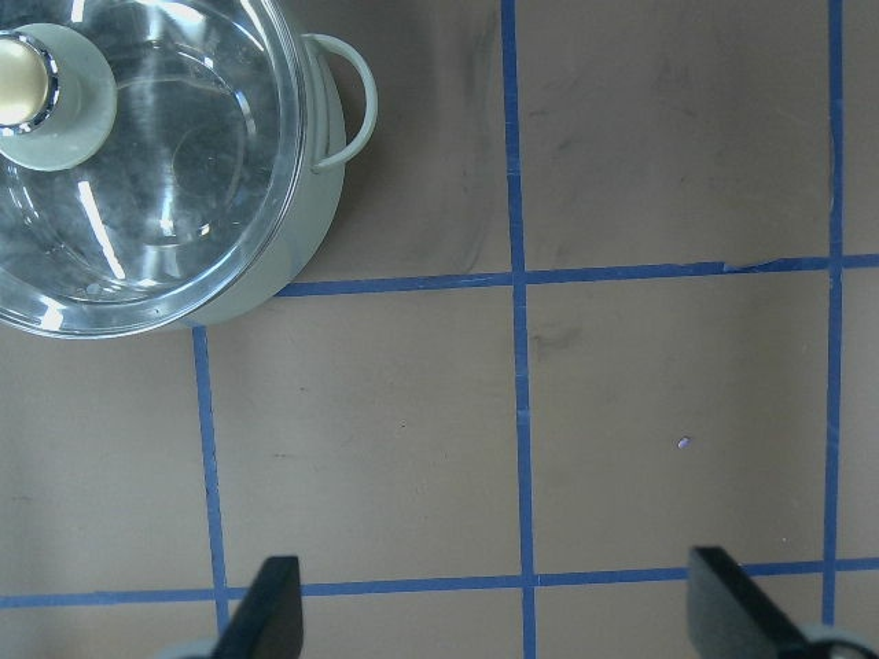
Operator: Tell me how far into the scene the lid at (x=153, y=165) sits, measured from the camera. No need to be exact. Reply in plain English.
Robot: Along the camera's viewing axis, the lid at (x=153, y=165) is 35 centimetres out.
Operator: Which direction, left or right, aligns the end effector with the lid at (x=153, y=165)? Reply in plain English.
Robot: To center on the lid at (x=153, y=165), the arm must translate left.
Operator: Homework: given the wrist camera view, must the robot's hand move up or down to point directly at the lid at (x=153, y=165)? Reply in plain English.
Robot: To aim directly at the lid at (x=153, y=165), the end effector must shift, in its own camera frame, up.
